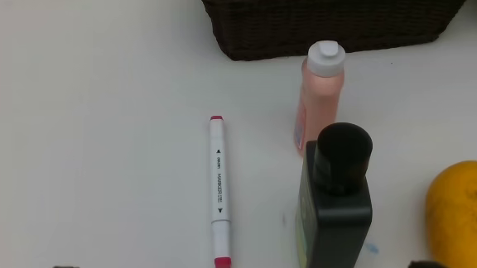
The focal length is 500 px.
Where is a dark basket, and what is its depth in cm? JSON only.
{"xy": [332, 15], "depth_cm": 48.1}
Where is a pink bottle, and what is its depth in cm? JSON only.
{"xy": [320, 93], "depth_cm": 38.7}
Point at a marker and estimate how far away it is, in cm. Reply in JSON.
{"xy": [218, 193], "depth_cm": 41.4}
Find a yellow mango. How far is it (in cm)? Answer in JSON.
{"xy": [461, 208], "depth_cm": 35.6}
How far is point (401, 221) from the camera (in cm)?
41.3
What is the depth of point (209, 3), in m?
0.463
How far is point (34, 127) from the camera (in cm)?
48.1
